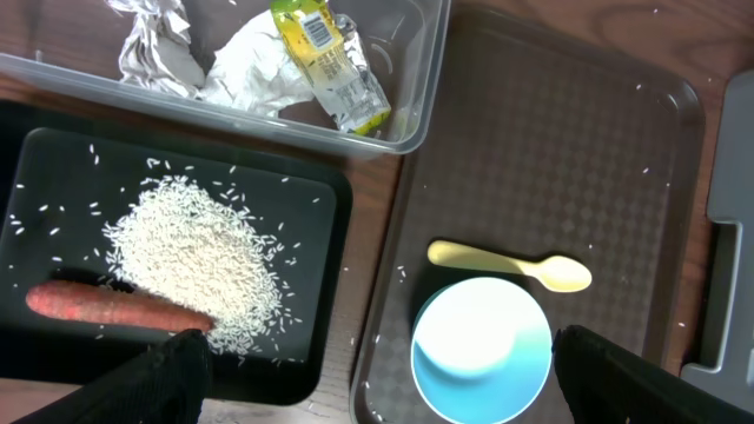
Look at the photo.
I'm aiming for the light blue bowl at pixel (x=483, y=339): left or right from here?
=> right
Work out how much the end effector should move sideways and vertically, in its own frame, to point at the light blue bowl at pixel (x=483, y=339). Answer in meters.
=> right: 0.095 meters, down: 0.186 meters
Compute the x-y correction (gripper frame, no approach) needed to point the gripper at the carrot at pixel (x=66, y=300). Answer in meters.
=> left: 0.232 meters, down: 0.110 meters
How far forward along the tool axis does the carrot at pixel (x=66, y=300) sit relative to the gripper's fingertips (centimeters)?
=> 15.1 centimeters
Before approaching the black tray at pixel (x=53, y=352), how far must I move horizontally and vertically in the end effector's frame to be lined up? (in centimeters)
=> left: 25.4 centimeters, down: 15.6 centimeters
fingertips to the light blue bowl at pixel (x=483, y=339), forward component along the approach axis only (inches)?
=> 7.5 inches
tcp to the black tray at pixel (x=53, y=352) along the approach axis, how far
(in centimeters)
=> 14.5 centimeters
